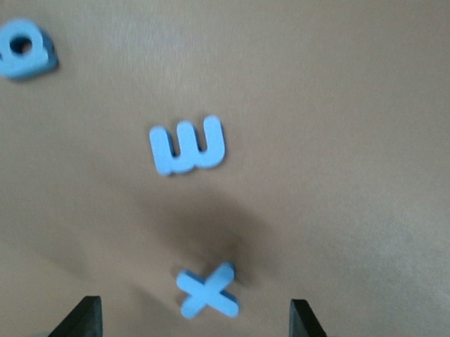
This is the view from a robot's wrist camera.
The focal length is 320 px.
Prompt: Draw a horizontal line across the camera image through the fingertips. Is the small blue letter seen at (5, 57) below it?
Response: no

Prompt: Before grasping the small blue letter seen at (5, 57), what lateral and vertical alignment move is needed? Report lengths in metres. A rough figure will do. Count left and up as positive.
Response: (+0.10, +0.13)

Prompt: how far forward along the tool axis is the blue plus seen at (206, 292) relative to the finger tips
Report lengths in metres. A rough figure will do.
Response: 0.01

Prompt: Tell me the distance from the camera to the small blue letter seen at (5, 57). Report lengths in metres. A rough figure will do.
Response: 0.16

